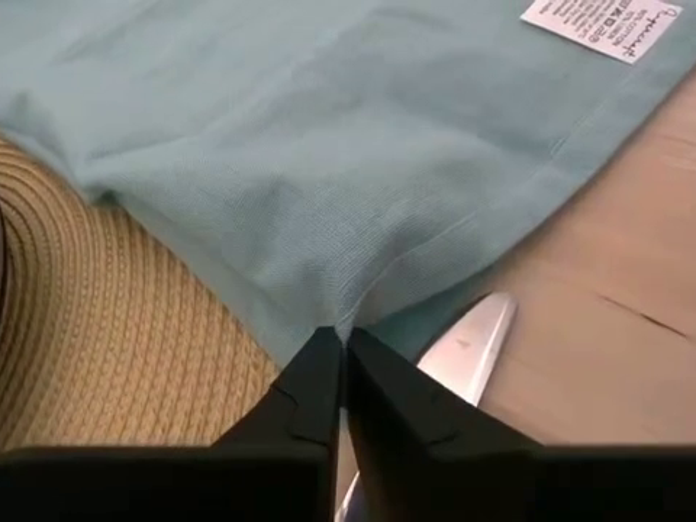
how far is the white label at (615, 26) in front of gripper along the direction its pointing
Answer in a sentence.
Along the tool axis, the white label at (615, 26) sits beyond the tool tip by 8 cm.
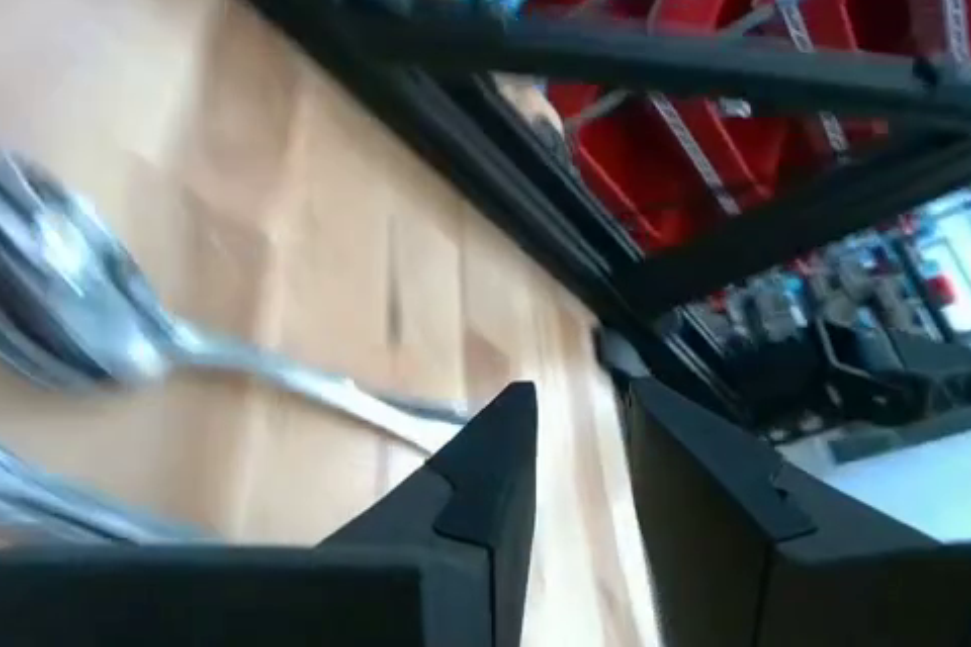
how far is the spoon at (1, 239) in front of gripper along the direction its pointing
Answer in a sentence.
Along the tool axis, the spoon at (1, 239) sits beyond the tool tip by 2 cm.
